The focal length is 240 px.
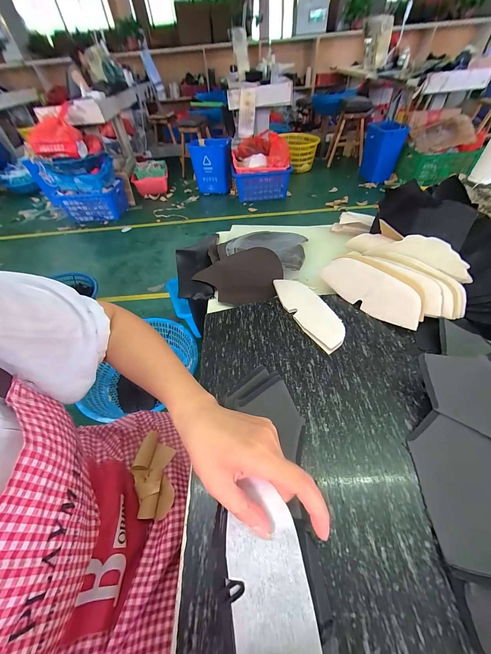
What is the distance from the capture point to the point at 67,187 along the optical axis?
7.225 feet

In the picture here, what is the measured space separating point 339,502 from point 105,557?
28.1cm

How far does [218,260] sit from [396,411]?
38.6 centimetres

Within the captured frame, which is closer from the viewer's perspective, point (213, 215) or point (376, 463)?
point (376, 463)

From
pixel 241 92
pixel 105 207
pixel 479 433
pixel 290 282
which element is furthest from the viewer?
pixel 105 207

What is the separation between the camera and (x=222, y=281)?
46.4 cm

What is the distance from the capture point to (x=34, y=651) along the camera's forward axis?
0.575 ft

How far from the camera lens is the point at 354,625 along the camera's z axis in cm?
18.2

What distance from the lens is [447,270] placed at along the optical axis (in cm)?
38.7

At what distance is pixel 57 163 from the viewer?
1926 mm

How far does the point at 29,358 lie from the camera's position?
219mm

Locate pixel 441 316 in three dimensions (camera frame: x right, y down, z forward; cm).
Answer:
(28.1, -1.5, 35.1)

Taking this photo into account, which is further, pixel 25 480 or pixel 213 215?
pixel 213 215

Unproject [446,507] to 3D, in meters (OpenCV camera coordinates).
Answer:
(0.180, 0.161, 0.219)

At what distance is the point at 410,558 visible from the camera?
20.4cm

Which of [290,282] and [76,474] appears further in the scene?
[290,282]

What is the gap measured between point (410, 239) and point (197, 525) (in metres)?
0.510

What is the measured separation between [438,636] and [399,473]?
104 millimetres

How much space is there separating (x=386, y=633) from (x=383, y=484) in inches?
3.85

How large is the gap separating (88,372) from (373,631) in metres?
0.341

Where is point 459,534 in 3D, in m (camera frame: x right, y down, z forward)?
(0.178, 0.172, 0.203)

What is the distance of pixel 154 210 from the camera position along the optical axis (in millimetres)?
2527

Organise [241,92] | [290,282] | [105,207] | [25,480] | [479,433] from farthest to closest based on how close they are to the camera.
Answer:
[105,207]
[241,92]
[290,282]
[479,433]
[25,480]
